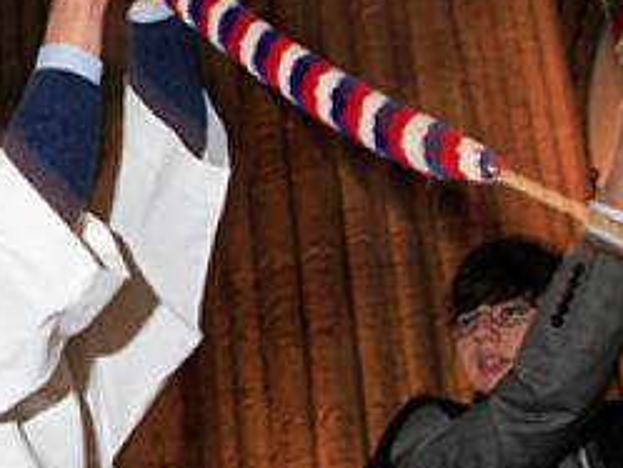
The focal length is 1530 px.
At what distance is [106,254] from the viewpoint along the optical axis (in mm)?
1841

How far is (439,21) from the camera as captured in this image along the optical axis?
20.9ft

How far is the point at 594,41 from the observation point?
9259 millimetres

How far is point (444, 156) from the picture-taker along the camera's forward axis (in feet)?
5.45

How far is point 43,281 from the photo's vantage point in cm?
169

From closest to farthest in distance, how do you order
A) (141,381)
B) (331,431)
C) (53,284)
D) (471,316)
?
(53,284), (141,381), (471,316), (331,431)

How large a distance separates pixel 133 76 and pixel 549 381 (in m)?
0.73

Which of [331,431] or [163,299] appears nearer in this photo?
[163,299]

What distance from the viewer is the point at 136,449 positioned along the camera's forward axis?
6.66 metres

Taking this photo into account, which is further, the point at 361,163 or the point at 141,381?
the point at 361,163

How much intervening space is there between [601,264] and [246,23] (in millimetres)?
624

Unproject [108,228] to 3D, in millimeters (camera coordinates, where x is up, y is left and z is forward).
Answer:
(7, 276, 2072)

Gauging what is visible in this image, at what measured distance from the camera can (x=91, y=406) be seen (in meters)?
2.10

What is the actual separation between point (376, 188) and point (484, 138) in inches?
19.8

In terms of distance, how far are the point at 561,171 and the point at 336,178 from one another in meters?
0.97

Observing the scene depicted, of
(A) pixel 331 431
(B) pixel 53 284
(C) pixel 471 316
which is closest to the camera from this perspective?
(B) pixel 53 284

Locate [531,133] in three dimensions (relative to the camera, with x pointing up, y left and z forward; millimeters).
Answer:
(421, -923, 6435)

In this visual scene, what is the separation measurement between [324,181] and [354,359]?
0.78 m

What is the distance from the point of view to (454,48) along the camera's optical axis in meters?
6.35

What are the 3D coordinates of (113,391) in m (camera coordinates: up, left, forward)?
(-0.22, 0.28, 2.13)

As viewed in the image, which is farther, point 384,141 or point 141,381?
point 141,381

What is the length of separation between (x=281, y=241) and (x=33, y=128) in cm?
439

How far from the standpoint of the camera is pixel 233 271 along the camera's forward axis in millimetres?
6218
